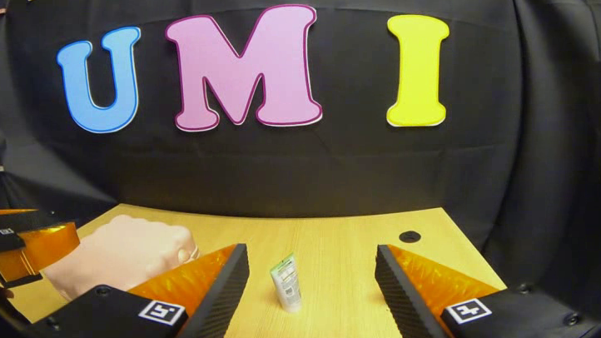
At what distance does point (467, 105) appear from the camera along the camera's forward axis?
58.5 centimetres

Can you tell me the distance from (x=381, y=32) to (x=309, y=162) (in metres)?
0.398

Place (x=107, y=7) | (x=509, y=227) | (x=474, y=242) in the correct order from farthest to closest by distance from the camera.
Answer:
(x=474, y=242)
(x=509, y=227)
(x=107, y=7)

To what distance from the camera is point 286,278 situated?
1.293 feet

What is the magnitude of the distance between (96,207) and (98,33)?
67.5 cm

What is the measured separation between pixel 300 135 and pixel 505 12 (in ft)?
2.418

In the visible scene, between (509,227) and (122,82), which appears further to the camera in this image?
(509,227)

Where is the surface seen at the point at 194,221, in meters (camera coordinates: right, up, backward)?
(-0.328, -0.193, -0.780)

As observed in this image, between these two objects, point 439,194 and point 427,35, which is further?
point 439,194

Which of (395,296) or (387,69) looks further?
(387,69)

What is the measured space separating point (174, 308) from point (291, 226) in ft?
2.191

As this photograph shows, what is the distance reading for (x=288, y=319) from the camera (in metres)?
0.412

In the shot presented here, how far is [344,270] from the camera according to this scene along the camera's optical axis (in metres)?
0.541

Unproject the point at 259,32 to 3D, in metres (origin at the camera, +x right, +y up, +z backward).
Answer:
(-0.095, 0.342, -0.518)

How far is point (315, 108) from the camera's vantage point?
0.594 metres

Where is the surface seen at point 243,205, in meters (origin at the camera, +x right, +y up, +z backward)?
(-0.161, -0.120, -0.745)

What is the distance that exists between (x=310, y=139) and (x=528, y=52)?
0.716 meters

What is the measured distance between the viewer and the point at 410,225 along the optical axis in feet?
2.200

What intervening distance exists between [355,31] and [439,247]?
0.608 m

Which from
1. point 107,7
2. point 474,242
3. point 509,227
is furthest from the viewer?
point 474,242

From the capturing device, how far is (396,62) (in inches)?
21.48

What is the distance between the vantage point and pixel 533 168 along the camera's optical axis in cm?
56.0

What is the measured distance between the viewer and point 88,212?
755mm
